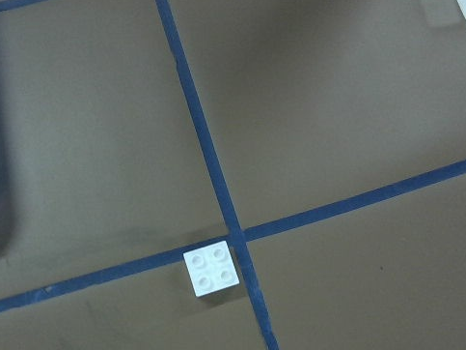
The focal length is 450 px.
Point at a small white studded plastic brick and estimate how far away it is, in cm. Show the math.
Location: (210, 267)
Opposite edges: (204, 247), (218, 290)
Size in pixels = √((218 − 204)² + (290 − 247)²) = 45 px
Real size ≈ 3.1 cm
Depth = focal length × real size ÷ size in pixels = 450 × 3.1 ÷ 45 = 31.0 cm
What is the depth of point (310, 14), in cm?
37.2
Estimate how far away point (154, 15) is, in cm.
37.2
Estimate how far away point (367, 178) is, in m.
0.345
